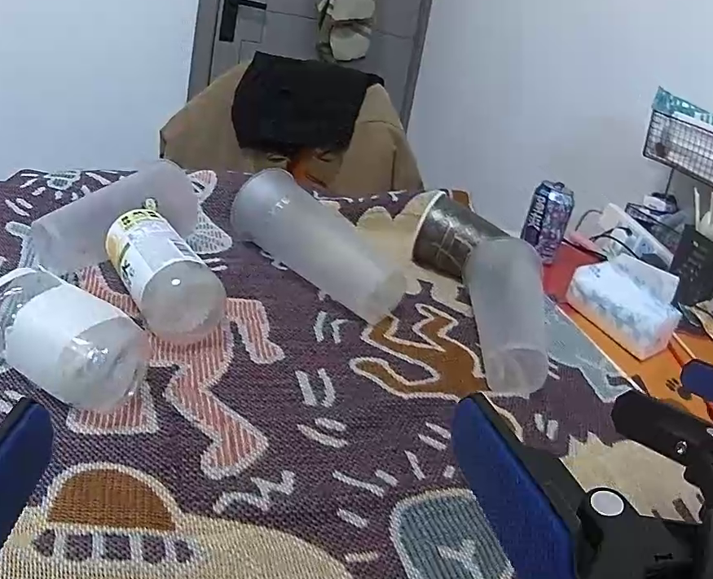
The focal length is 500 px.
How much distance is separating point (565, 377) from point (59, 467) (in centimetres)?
42.8

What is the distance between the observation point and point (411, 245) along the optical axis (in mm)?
635

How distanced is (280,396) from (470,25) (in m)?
1.660

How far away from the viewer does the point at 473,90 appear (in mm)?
1608

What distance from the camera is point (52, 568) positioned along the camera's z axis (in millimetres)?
177

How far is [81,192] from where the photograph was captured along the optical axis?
1.642 feet

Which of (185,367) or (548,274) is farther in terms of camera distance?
(548,274)

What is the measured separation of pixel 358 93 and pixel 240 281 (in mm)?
735

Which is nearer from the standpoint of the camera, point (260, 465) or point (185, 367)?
point (260, 465)

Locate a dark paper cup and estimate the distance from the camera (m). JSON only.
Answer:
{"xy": [454, 231], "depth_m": 0.553}

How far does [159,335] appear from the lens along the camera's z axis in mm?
348

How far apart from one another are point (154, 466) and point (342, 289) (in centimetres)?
24.5

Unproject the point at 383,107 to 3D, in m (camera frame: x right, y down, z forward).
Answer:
(0.069, -0.395, 1.050)

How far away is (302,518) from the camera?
0.846 feet

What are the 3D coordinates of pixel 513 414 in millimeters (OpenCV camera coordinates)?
(131, 101, 388)

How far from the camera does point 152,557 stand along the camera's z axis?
8.05 inches

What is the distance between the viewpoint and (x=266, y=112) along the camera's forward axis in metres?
1.064

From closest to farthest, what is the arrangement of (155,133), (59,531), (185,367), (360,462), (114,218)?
(59,531)
(360,462)
(185,367)
(114,218)
(155,133)
